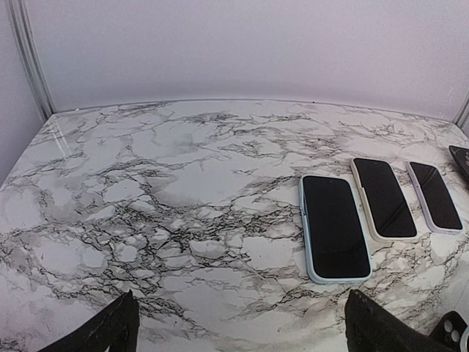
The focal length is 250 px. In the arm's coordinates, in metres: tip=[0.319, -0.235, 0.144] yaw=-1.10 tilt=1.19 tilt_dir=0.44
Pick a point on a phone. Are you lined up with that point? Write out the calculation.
Phone: pixel (338, 257)
Where the gripper would land if it went straight down: (231, 343)
Gap right in the image ≈ 0.115 m
Gap up in the image ≈ 0.085 m
Image right, in the arm's axes = (cos(yaw), sin(yaw)) = (cos(-1.10), sin(-1.10)) = (0.454, -0.891)
Image up, in the arm's axes = (-sin(yaw), cos(yaw)) = (0.891, 0.454)
Move = gap right × image right + gap up × image up = 0.115 × (0.454, -0.891) + 0.085 × (0.891, 0.454) = (0.128, -0.064) m
Target = tip + move = (0.319, -0.235) + (0.128, -0.064) = (0.447, -0.299) m
Length of the move = √(0.128² + (-0.064)²) = 0.143 m
Lined up (within 0.02 m)? 0.143 ≥ 0.02, so no
